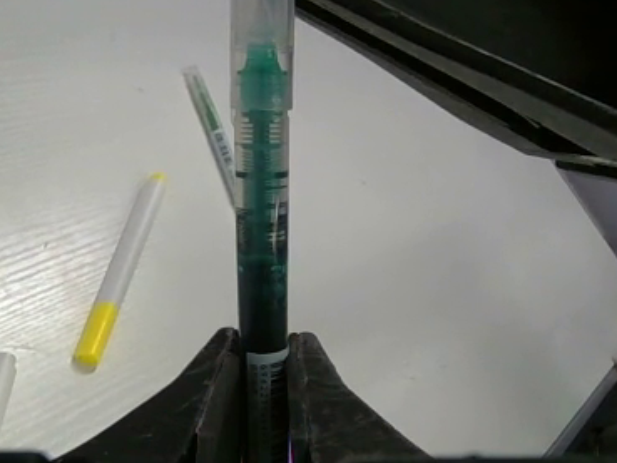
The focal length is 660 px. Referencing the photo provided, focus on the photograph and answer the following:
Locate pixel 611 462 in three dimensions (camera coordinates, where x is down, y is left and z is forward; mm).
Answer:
(12, -16, 34)

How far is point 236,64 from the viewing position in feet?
0.368

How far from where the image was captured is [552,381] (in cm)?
51.5

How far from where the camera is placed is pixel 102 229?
0.350 metres

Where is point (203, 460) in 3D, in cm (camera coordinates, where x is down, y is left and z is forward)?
(2.9, 1.3, 8.0)

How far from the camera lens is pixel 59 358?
0.303 meters

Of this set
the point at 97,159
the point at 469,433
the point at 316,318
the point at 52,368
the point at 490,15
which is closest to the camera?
the point at 490,15

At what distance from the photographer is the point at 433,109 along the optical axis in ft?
1.999

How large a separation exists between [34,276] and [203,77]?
197 millimetres

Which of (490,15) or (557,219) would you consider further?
(557,219)

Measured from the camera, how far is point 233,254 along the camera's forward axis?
15.49 inches

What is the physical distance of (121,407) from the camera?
1.013ft

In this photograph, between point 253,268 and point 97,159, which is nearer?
point 253,268

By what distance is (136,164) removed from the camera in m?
0.384

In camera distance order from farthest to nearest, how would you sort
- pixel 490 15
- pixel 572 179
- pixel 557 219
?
pixel 572 179
pixel 557 219
pixel 490 15

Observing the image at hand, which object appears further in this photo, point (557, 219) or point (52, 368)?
point (557, 219)

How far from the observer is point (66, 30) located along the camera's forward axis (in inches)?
15.87

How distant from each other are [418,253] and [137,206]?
223 millimetres

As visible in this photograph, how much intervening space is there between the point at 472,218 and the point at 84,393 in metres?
0.367

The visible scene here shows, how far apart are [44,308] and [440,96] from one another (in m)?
0.240

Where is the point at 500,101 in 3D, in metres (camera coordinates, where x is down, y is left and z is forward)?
(-0.024, -0.035, 0.122)

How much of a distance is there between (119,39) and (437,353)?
298 millimetres
